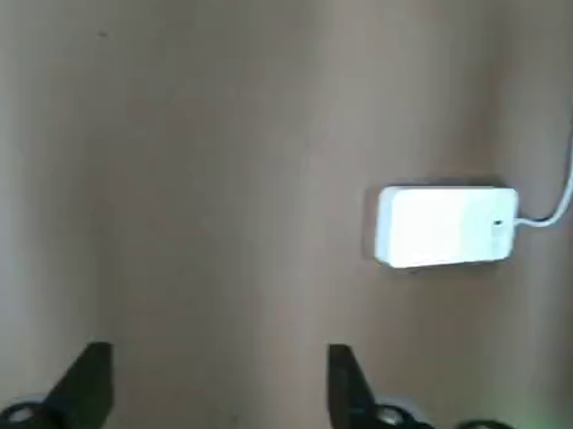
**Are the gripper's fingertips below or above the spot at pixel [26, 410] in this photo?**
above

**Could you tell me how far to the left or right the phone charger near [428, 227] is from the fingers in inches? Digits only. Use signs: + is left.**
-7.9

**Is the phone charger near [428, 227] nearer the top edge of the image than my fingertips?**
yes

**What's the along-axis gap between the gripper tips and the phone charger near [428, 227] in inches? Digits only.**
14.8

